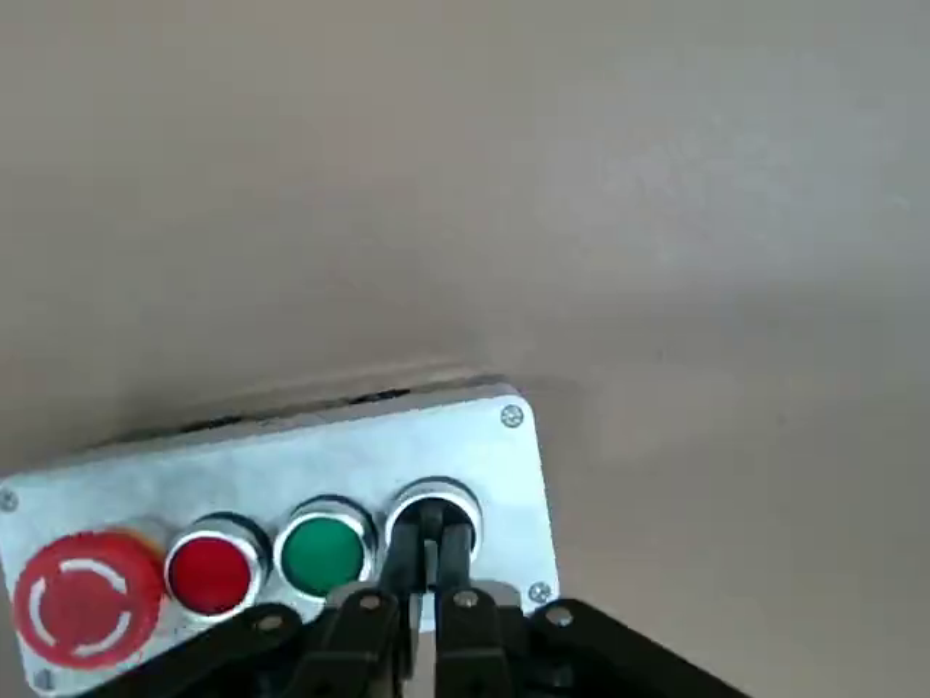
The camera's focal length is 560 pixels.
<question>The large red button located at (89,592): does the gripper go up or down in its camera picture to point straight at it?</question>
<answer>down</answer>
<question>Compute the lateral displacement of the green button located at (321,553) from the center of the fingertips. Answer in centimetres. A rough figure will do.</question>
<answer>3 centimetres to the left</answer>
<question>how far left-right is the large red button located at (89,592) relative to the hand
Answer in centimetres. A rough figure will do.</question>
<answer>9 centimetres to the left</answer>
